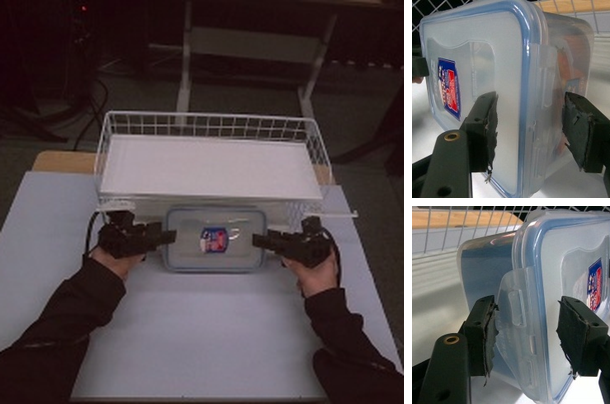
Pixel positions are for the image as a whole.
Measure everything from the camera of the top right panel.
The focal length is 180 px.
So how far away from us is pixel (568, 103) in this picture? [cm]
Around 9.4 cm
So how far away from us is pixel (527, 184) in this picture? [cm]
Around 9.3 cm
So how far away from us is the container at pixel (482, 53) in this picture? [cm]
Around 10.8 cm
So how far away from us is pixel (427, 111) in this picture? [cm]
Around 36.8 cm
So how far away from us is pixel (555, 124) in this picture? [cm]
Around 10.1 cm
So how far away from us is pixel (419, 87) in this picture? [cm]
Around 46.8 cm
